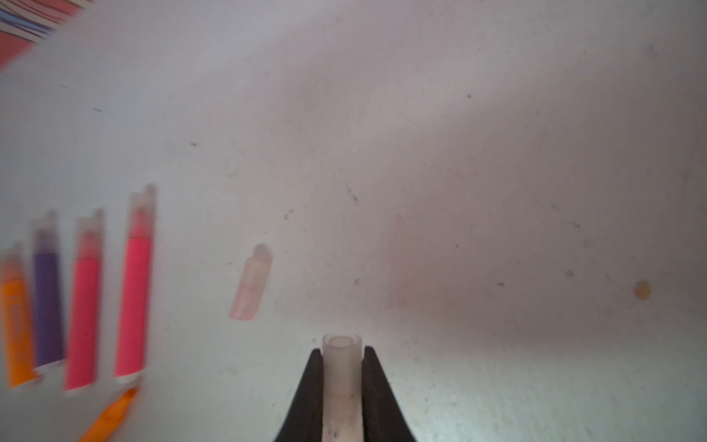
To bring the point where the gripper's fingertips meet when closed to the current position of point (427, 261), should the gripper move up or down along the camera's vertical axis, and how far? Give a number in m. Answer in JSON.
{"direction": "up", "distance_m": 0.028}

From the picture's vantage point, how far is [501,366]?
12.4 cm

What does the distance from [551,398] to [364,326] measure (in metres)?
0.093

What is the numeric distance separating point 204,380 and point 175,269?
0.261 ft

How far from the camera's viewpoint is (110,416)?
0.179 meters

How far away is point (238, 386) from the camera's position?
164 mm

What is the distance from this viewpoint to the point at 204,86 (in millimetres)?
212

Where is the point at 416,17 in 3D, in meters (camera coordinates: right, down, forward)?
(0.051, -0.125, 0.163)

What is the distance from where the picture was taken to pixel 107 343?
0.205 meters

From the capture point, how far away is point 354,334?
0.481 ft

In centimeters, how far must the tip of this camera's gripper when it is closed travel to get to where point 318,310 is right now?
6.2

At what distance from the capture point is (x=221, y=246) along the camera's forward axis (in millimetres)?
184

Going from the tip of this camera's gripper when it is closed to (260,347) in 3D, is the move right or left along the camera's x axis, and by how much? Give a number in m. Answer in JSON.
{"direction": "left", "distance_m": 0.051}

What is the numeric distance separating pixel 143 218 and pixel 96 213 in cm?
7.1

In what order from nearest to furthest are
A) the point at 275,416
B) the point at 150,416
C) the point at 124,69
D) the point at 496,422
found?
the point at 496,422 < the point at 275,416 < the point at 150,416 < the point at 124,69

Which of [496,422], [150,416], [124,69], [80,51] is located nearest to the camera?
[496,422]

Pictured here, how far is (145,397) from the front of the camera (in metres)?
0.186

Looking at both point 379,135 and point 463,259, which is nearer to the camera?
point 463,259

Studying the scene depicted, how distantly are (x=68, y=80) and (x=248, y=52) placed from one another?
24.5 cm

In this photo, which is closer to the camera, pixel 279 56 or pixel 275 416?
pixel 275 416

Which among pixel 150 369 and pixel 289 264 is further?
pixel 150 369

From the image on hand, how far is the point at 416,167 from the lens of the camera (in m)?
0.149

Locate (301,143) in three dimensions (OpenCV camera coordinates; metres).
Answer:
(-0.027, -0.051, 0.176)

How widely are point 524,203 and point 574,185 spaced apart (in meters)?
0.024

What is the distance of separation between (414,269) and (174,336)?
181 millimetres

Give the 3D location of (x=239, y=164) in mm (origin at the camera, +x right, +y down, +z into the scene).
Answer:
(-76, -40, 189)

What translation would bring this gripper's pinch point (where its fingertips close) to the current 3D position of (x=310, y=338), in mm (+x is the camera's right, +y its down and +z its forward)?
(-16, 19, 60)
